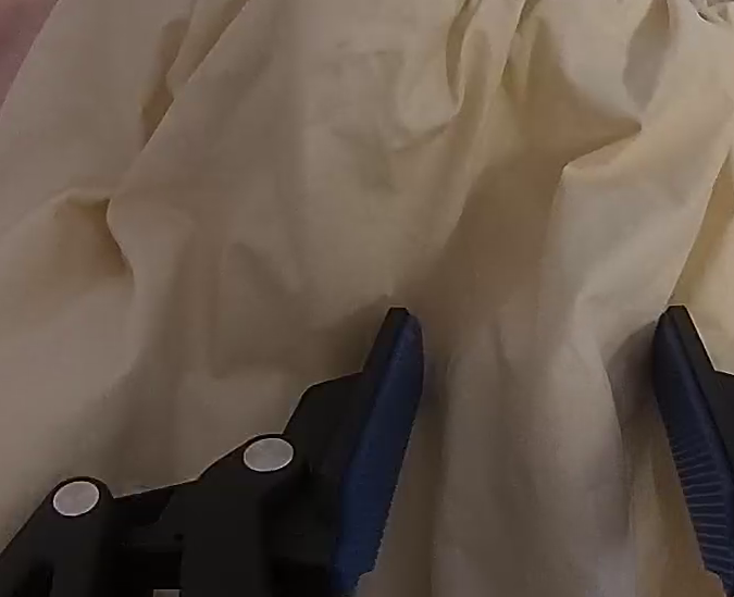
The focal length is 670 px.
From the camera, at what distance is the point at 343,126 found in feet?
0.418

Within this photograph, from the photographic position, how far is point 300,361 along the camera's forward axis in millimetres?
129

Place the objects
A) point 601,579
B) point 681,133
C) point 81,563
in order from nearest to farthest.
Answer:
point 81,563 → point 601,579 → point 681,133

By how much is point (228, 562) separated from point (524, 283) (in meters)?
0.071

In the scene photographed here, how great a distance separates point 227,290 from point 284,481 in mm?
54

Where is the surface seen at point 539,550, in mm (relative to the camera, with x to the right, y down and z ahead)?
(26, 43, 104)

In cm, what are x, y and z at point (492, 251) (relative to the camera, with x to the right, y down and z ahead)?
(2.4, -0.9, 12.6)

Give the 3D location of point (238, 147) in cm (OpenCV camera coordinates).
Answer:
(-2.7, -2.9, 13.3)

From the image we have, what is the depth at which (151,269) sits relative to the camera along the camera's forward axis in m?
0.137

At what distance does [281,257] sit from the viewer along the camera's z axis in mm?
128

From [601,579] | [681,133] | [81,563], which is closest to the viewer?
[81,563]

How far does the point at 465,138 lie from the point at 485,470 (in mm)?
65

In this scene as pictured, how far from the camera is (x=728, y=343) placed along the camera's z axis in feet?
0.390

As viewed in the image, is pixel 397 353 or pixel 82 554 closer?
pixel 82 554

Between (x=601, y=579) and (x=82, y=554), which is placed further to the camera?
(x=601, y=579)

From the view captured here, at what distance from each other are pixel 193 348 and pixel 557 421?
0.073m

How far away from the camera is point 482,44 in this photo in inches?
5.39

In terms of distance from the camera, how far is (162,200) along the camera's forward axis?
0.456 ft

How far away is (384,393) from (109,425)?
2.46 inches

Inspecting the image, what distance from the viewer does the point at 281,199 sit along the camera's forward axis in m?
0.128

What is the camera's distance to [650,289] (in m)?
0.115

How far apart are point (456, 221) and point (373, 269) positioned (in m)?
0.019

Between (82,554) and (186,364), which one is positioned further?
(186,364)
